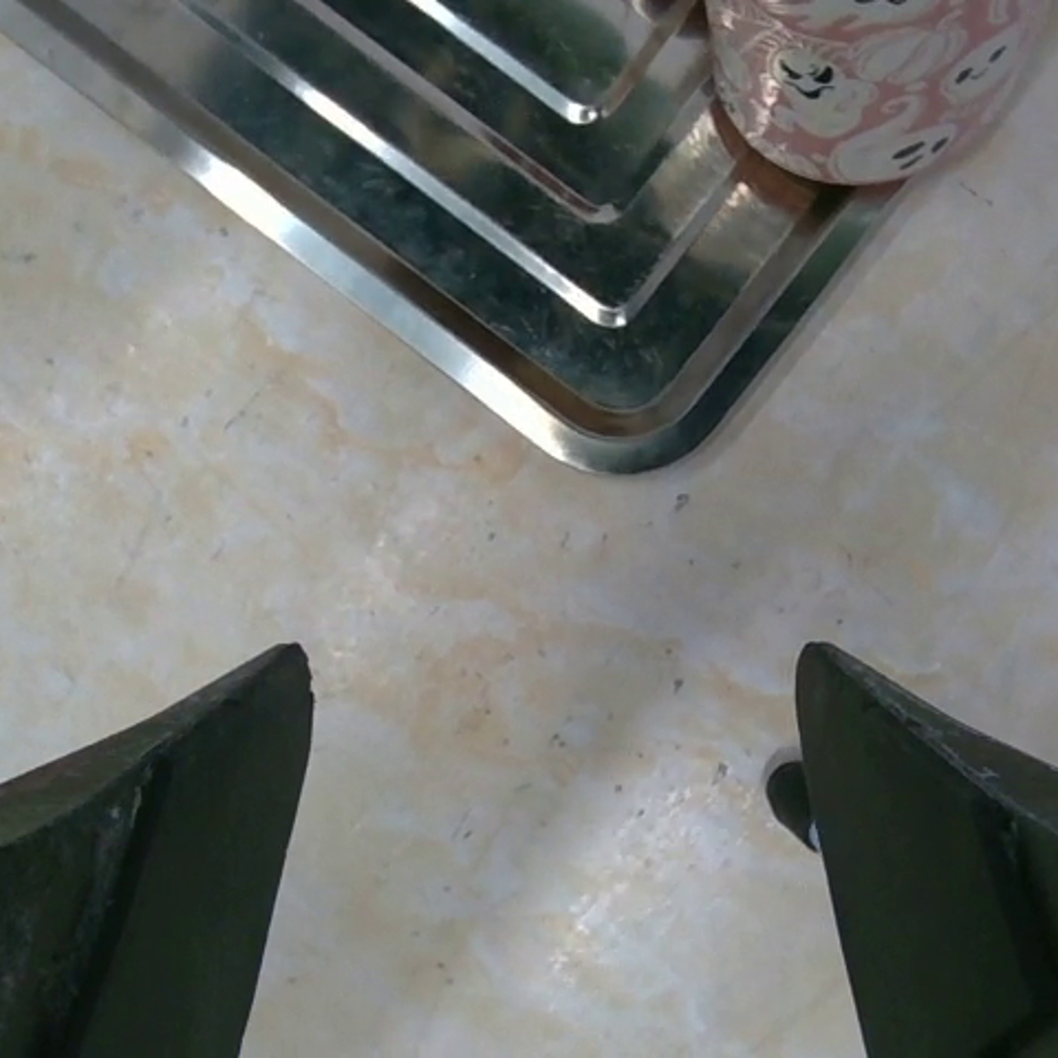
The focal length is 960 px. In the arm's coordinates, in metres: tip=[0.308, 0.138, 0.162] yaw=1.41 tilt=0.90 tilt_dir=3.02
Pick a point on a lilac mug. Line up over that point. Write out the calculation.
Lilac mug: pixel (860, 82)
Where the gripper would land: (579, 614)
Error right in the picture: about 0.065 m
Error up in the picture: about 0.127 m
Picture right, in the arm's axes = (cos(yaw), sin(yaw)) = (cos(1.41), sin(1.41)) = (0.160, 0.987)
Picture up, in the arm's axes = (-sin(yaw), cos(yaw)) = (-0.987, 0.160)
Move = error right * picture right + error up * picture up = 0.065 * (0.160, 0.987) + 0.127 * (-0.987, 0.160) = (-0.115, 0.084) m
Target = tip + move = (0.308, 0.138) + (-0.115, 0.084) = (0.193, 0.222) m
Distance to move = sqrt((-0.115)^2 + 0.084^2) = 0.142 m
Lined up already (within 0.02 m)? 0.142 >= 0.02, so no
